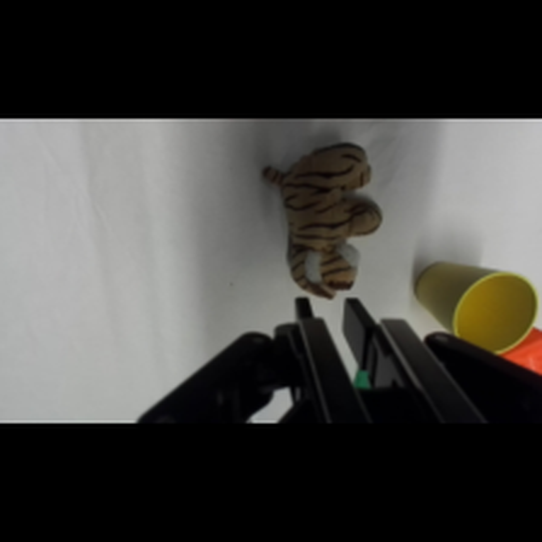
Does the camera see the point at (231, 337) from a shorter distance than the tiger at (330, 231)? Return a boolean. False
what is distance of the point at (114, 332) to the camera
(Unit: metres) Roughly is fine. 0.32 m
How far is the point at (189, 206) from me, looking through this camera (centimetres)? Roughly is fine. 30 cm
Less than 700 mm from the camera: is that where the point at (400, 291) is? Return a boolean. True
